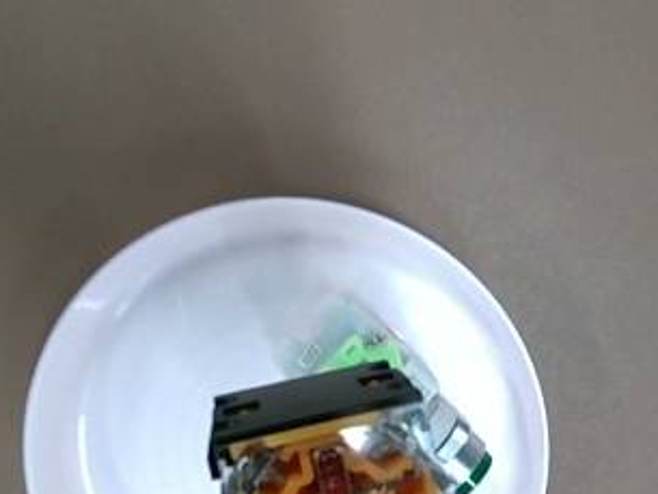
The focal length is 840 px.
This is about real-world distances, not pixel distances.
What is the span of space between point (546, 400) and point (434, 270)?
68mm

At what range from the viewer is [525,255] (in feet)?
0.993

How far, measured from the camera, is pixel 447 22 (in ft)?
0.986

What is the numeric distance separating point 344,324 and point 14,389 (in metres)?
0.126

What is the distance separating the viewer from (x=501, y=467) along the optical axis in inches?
11.67

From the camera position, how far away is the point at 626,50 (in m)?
0.297

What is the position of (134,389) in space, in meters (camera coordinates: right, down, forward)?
(-0.070, 0.052, 0.309)

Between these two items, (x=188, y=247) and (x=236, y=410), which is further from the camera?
(x=188, y=247)

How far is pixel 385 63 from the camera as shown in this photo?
30.2cm

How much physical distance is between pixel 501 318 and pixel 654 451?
0.285 ft

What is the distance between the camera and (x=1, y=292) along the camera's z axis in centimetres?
31.3

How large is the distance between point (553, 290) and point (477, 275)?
29 millimetres

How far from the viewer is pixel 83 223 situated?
31.0 centimetres

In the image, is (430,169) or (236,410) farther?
(430,169)

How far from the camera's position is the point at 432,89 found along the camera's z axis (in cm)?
30.2

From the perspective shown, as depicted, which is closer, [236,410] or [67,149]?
[236,410]

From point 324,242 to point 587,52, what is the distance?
4.55 inches

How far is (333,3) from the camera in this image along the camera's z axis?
302 mm

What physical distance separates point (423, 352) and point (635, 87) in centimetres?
12.2

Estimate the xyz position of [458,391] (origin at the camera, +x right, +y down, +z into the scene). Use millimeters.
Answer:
(47, 52, 296)

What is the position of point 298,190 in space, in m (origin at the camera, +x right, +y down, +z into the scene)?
(-0.010, -0.019, 0.306)
